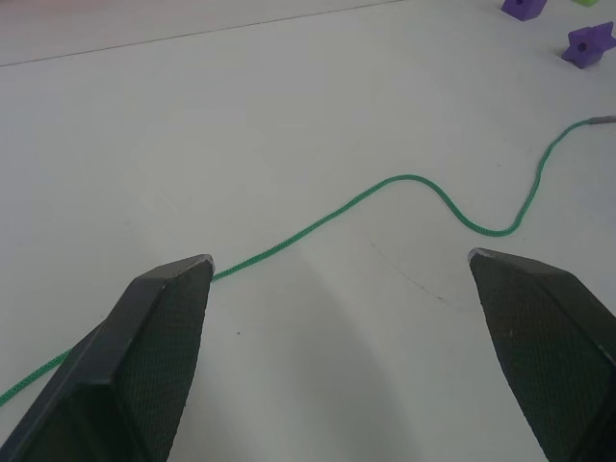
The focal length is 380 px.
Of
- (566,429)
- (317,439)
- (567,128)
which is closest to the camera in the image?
(566,429)

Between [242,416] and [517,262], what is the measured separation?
3.84 inches

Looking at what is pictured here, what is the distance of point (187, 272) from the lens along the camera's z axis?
0.267ft

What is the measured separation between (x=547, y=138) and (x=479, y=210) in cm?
10.1

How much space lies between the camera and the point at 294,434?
0.124 metres

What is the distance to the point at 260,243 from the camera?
0.166m

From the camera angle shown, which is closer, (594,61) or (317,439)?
(317,439)

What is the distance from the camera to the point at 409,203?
0.659ft

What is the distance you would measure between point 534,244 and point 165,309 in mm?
190

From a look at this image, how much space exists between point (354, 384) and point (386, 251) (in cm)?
6.5

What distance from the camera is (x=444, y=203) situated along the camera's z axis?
0.204 metres

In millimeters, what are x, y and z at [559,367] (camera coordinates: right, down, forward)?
(44, 24, 66)

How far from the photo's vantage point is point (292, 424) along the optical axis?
0.126m

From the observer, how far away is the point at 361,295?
0.162 m

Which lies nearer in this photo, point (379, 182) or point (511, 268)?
point (511, 268)

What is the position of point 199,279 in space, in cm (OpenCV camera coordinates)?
(-2.6, 1.2, 9.0)

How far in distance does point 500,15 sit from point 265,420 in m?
0.449

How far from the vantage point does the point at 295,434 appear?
0.408ft

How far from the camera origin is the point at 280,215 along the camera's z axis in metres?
0.179

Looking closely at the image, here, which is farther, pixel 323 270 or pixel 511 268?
pixel 323 270

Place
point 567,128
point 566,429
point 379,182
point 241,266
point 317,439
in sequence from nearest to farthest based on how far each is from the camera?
point 566,429
point 317,439
point 241,266
point 379,182
point 567,128

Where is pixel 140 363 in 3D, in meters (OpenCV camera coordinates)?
(-0.027, 0.022, 0.061)
